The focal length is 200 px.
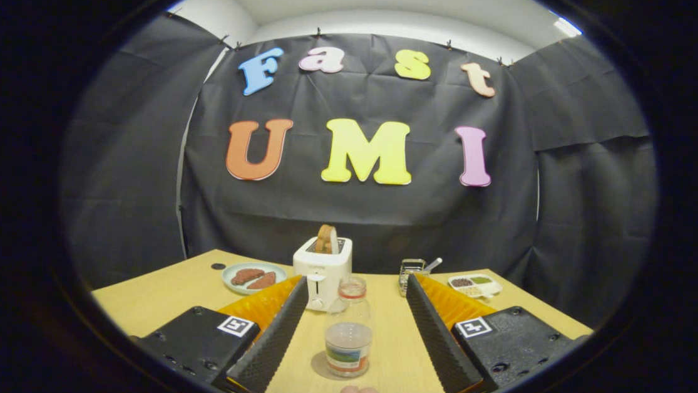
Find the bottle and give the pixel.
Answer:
(348, 332)

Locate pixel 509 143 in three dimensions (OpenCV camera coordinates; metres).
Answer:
(0.760, -0.297, 0.728)

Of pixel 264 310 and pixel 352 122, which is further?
pixel 352 122

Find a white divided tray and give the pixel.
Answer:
[475,285]

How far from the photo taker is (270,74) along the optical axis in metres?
0.837

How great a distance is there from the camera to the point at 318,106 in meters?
0.806

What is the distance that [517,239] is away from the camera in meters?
0.701

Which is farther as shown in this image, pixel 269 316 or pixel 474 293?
pixel 474 293

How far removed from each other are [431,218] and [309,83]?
86.8cm

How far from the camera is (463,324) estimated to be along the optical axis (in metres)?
0.062

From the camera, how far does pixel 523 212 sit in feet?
2.298

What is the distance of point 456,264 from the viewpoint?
72.8 cm

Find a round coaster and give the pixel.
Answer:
(322, 366)

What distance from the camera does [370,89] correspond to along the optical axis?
0.795m

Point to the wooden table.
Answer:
[158, 298]

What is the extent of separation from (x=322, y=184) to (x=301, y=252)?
1.297ft

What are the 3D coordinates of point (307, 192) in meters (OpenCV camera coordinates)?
(-0.161, -0.017, 0.777)

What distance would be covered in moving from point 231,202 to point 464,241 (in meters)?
1.003

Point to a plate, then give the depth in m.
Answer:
(227, 279), 0.475 m

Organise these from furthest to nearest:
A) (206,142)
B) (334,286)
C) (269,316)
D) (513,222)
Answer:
(206,142)
(513,222)
(334,286)
(269,316)

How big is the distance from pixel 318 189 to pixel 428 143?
486mm

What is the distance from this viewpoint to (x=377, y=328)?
1.136ft

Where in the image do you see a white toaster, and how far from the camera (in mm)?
(322, 269), 404 mm
